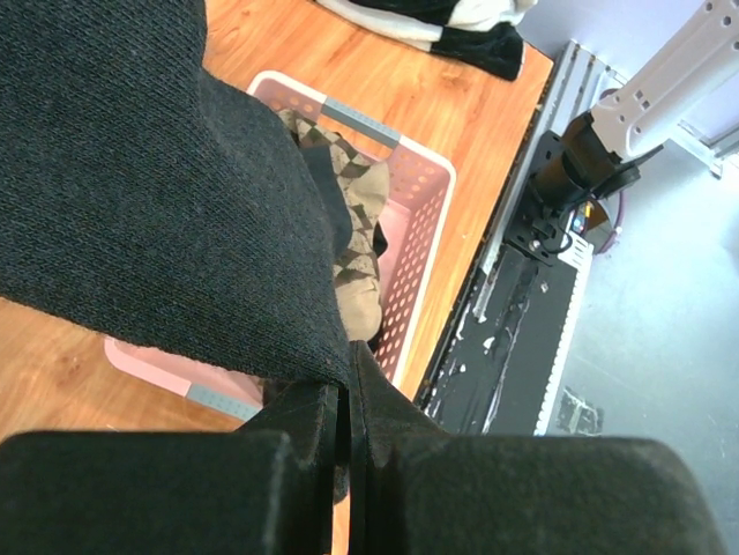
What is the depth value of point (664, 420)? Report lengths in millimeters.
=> The depth is 584mm.
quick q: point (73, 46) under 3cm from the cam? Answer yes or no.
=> no
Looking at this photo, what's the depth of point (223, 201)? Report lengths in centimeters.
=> I'd say 9.4cm.
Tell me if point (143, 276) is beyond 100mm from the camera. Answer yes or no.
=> no
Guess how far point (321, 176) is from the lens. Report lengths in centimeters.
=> About 42.1cm from the camera.
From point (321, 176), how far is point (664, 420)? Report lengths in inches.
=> It comes to 19.1in.
